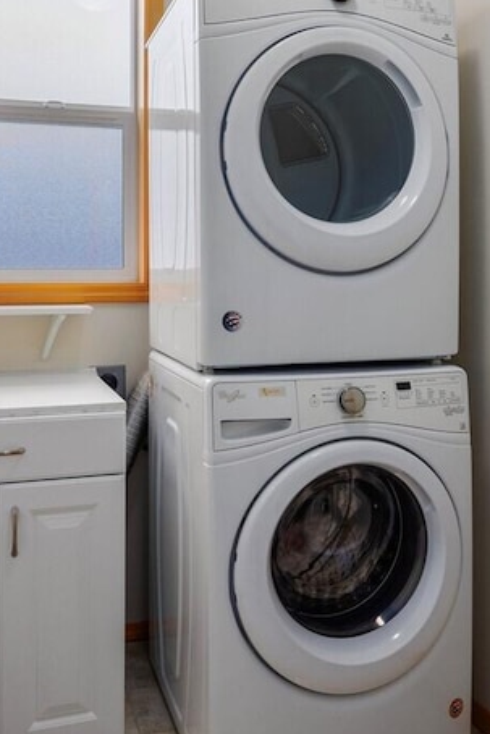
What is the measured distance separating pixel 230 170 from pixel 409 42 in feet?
1.81

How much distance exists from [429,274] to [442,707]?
1013 mm

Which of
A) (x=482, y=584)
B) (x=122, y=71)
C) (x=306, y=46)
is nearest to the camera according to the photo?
(x=306, y=46)

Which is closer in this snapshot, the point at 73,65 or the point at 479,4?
the point at 479,4

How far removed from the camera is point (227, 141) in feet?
5.48

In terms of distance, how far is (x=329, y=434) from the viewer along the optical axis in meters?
1.75

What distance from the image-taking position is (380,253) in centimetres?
179

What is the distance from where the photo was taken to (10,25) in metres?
2.39

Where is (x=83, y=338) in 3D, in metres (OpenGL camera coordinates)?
(-0.52, 0.10, -2.49)

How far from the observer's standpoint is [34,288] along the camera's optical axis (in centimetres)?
242

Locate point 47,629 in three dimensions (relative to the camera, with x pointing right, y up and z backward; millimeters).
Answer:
(-460, -603, -1876)

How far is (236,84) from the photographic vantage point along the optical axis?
167 centimetres

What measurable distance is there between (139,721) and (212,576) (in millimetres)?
701

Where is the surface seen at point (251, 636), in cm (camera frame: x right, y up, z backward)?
(1, -56, -171)

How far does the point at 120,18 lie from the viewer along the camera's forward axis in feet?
8.17

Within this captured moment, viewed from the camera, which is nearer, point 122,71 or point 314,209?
point 314,209

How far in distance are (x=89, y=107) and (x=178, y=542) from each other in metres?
1.40

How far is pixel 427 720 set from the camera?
1.89m

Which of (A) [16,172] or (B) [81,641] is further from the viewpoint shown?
(A) [16,172]

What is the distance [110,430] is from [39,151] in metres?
1.06

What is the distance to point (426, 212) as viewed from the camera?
1816mm

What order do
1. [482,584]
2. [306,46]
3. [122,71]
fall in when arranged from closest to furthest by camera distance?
1. [306,46]
2. [482,584]
3. [122,71]

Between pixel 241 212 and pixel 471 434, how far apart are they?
90 centimetres
